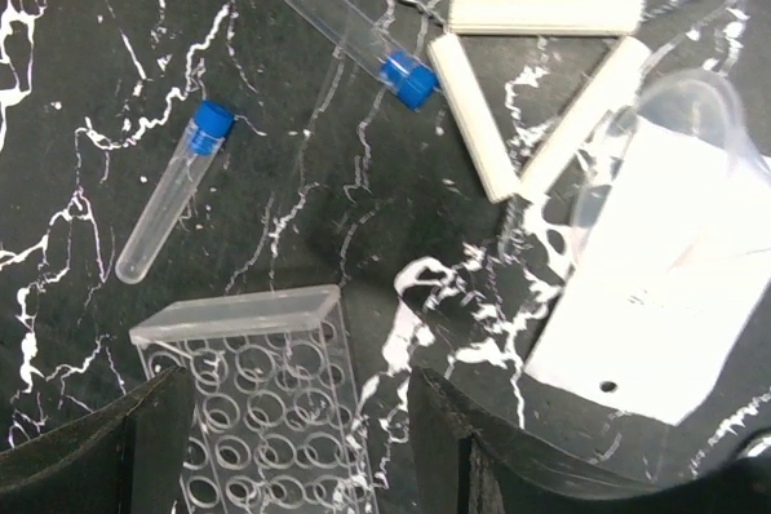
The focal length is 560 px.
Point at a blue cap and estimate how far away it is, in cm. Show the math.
Pixel: (411, 78)
Edge pixels: (388, 58), (427, 97)
Span in the image = sqrt((427 - 388)^2 + (97 - 58)^2) = 55 px
Real span: about 1.8 cm
Distance from the camera = focal length * real span / span in the image = 560 * 1.8 / 55 = 18.3 cm
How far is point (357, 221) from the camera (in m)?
0.212
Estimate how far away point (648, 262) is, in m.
0.187
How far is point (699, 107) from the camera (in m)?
0.171
